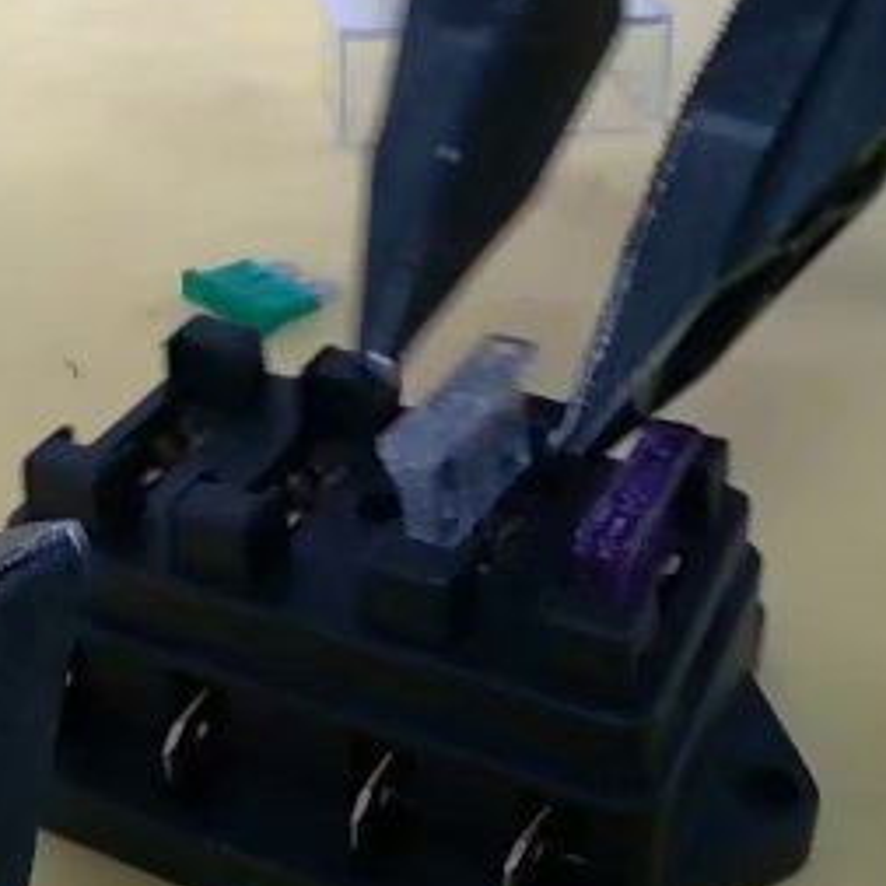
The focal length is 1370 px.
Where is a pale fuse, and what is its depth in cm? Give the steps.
Pixel: (457, 439)
Endpoints: (426, 400), (516, 478)
Apparent size = √((516 - 426)² + (478 - 400)²) = 119 px
Physical size ≈ 1.1 cm
Distance = focal length · physical size / apparent size = 1370 · 1.1 / 119 = 12.7 cm
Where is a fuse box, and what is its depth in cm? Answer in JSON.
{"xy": [418, 684], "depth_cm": 11.8}
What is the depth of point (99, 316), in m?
0.226
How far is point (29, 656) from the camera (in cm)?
9.0
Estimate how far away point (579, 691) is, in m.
0.114
